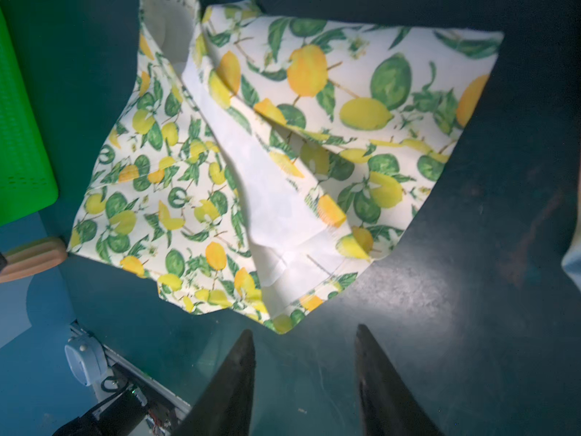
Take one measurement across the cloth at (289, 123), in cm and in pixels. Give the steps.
Real size ~ 20.6 cm
Opposite edges: (232, 309), (322, 20)
Size in the image = sqrt((322 - 232)**2 + (309 - 20)**2) = 303 px
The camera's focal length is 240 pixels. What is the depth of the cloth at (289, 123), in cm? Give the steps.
Distance = focal length * real size / size in the image = 240 * 20.6 / 303 = 16.3 cm
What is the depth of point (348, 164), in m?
0.169
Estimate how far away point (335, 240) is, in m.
0.159
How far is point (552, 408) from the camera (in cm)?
15.5
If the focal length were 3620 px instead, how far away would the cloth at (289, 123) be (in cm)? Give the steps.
Distance = focal length * real size / size in the image = 3620 * 20.6 / 303 = 246.1 cm
